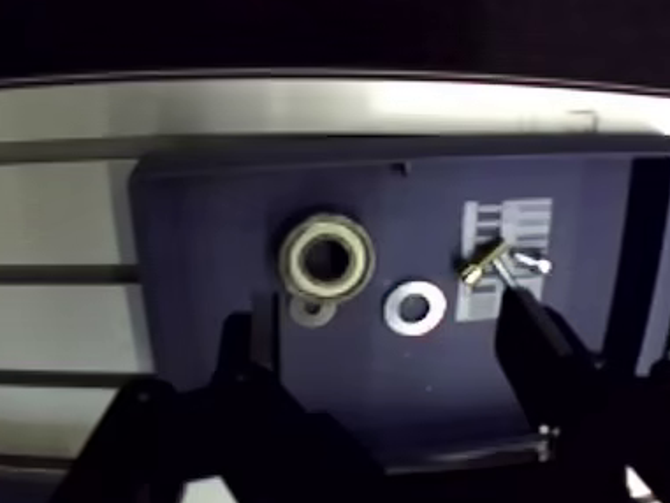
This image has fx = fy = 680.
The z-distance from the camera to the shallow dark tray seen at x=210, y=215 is 24cm.
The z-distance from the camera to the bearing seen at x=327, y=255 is 25cm.
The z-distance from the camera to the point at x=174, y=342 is 25cm.
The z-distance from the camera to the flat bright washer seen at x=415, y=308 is 26cm.
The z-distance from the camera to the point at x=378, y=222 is 25cm.
